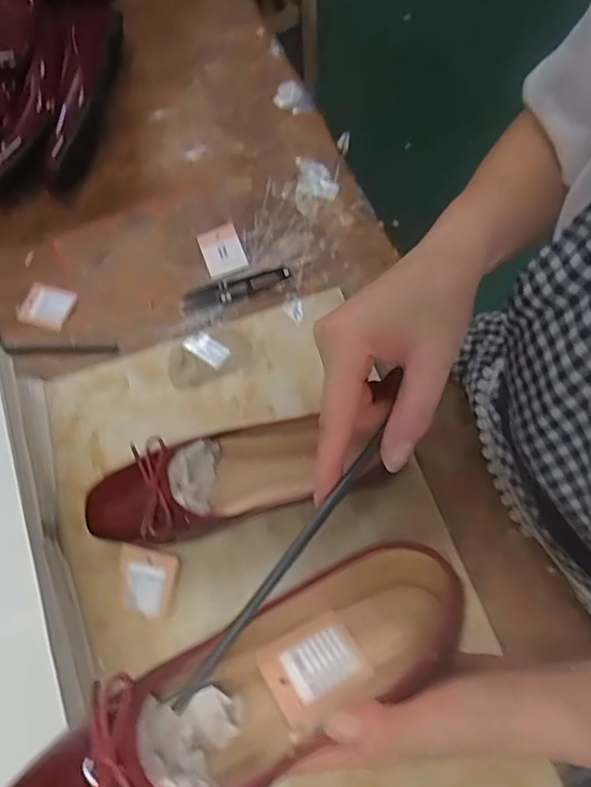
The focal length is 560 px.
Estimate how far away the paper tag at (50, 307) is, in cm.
53.9
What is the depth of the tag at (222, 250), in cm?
54.6
